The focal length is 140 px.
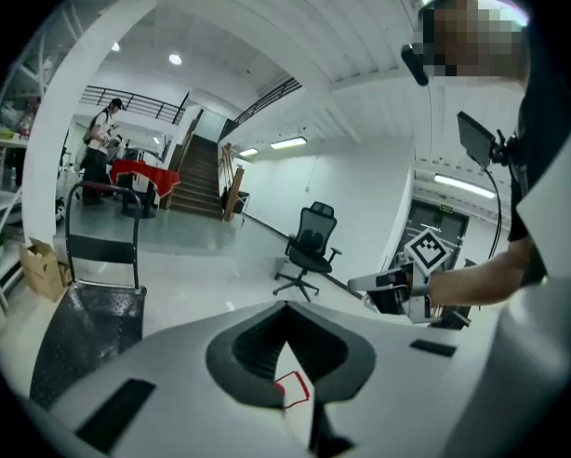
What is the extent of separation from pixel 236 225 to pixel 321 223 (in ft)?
6.522

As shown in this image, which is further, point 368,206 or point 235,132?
point 235,132

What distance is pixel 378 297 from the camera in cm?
22.4

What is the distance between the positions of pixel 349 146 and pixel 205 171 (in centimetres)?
392.1

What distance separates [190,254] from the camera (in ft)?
3.981

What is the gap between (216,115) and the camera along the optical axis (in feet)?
20.148

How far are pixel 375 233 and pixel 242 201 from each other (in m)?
3.033

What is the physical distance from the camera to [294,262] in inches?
56.48

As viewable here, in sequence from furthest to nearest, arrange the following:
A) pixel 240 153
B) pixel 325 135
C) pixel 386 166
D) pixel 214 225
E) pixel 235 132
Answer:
1. pixel 240 153
2. pixel 235 132
3. pixel 325 135
4. pixel 214 225
5. pixel 386 166

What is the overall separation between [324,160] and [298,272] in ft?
7.965

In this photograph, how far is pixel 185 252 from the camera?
120.5cm

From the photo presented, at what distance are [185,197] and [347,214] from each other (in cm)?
338.6

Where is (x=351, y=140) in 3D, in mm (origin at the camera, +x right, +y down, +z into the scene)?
(1340, -1814, 2426)

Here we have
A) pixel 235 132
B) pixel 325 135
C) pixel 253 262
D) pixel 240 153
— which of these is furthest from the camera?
pixel 240 153

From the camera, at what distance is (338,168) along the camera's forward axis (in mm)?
2596

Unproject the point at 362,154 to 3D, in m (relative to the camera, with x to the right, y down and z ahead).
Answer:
(1.429, -1.413, 2.263)

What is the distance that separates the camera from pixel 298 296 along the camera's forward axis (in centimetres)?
159.9

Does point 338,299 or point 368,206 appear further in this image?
point 368,206

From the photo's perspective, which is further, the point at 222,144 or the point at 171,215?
the point at 222,144

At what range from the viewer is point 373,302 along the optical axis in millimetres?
234

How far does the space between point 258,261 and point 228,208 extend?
1.856 metres

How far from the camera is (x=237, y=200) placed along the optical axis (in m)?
3.393

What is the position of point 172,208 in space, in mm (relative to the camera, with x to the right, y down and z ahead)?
(-2302, -440, 2408)
